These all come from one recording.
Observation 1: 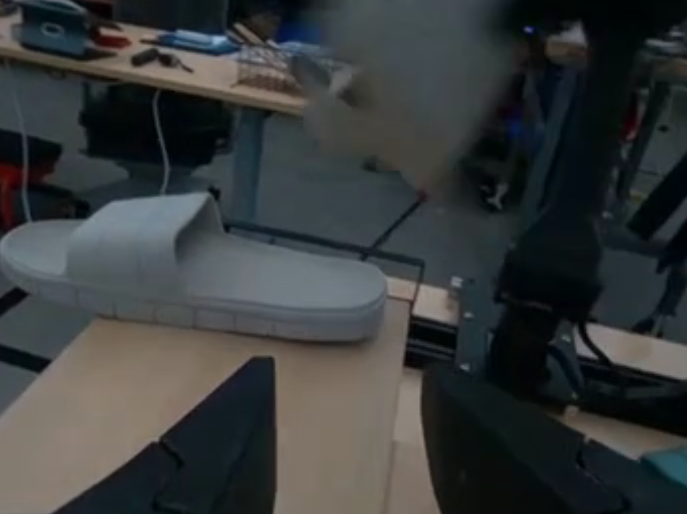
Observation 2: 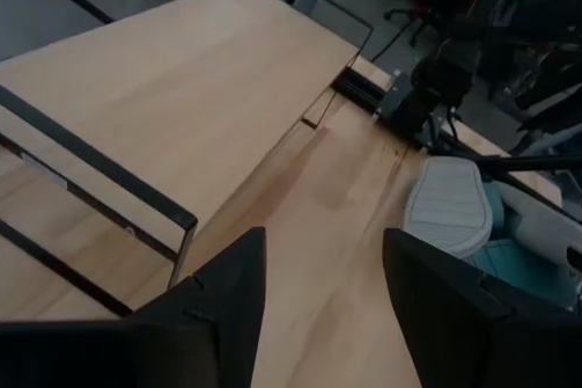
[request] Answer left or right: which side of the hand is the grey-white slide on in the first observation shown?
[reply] left
